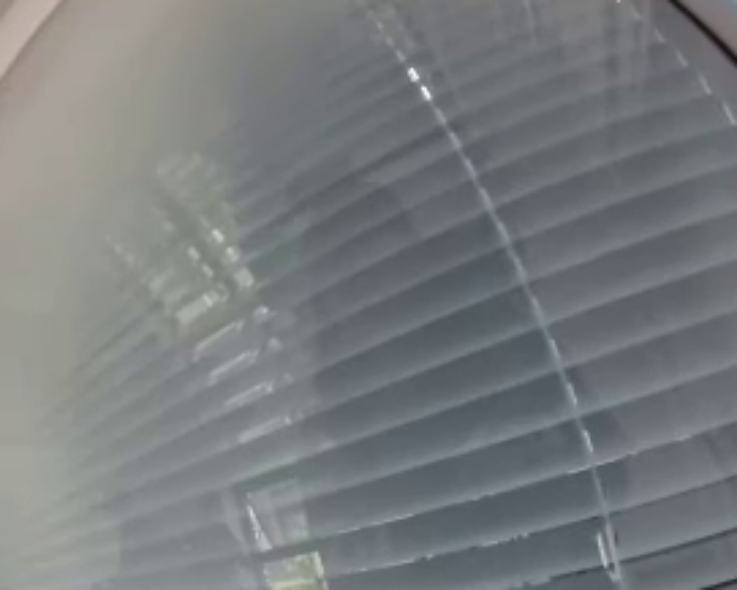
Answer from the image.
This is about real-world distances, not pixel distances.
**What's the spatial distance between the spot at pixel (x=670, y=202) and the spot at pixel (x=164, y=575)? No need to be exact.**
Best guess: 39 cm.

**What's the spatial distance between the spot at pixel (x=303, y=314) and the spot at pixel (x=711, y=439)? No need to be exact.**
Best guess: 22 cm.

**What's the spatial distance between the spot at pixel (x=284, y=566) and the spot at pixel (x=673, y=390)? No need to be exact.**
Best guess: 22 cm.

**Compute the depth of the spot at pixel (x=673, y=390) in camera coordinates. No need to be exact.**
Approximately 16 cm.

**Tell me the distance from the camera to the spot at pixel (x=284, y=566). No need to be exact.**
Estimated at 19 cm.

